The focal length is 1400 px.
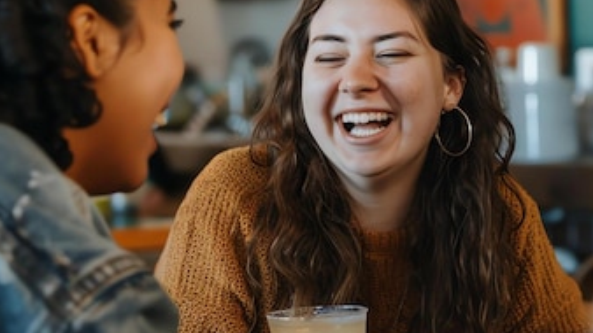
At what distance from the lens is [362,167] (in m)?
2.14

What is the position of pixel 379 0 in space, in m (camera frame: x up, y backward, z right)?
(0.26, -2.19, 0.13)

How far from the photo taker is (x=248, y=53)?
6791mm

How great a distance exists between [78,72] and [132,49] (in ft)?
0.33

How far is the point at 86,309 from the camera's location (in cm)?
112

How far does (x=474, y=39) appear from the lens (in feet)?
7.57

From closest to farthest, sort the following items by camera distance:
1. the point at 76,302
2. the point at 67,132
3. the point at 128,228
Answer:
the point at 76,302 < the point at 67,132 < the point at 128,228

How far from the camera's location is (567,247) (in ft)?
14.5

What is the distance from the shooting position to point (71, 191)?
1.19m

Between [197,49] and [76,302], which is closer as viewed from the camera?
[76,302]

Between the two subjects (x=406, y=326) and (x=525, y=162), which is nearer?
(x=406, y=326)

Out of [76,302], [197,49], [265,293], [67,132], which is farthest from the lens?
[197,49]

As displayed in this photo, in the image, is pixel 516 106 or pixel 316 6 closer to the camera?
pixel 316 6

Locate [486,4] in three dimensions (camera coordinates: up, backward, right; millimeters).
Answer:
(573, -4919, 672)

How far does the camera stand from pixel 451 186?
88.8 inches

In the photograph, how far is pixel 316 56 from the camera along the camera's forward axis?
7.19 feet

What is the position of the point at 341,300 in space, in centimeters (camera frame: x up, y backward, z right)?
(-20, -212, 7)

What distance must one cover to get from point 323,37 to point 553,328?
0.58 m

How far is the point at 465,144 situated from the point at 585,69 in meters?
2.37

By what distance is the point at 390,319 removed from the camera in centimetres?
218

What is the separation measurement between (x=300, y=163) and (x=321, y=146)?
0.06 metres

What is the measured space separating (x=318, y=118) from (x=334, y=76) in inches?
2.8

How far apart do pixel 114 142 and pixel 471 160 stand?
0.97 metres
